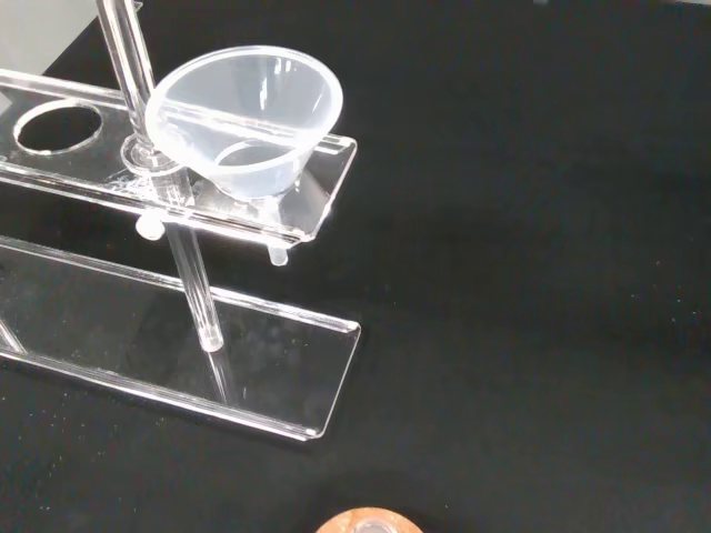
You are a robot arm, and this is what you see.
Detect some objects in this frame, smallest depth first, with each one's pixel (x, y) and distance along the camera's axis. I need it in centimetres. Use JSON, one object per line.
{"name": "clear plastic funnel", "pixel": [249, 120], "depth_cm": 34.4}
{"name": "clear acrylic rack", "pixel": [184, 342], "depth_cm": 49.2}

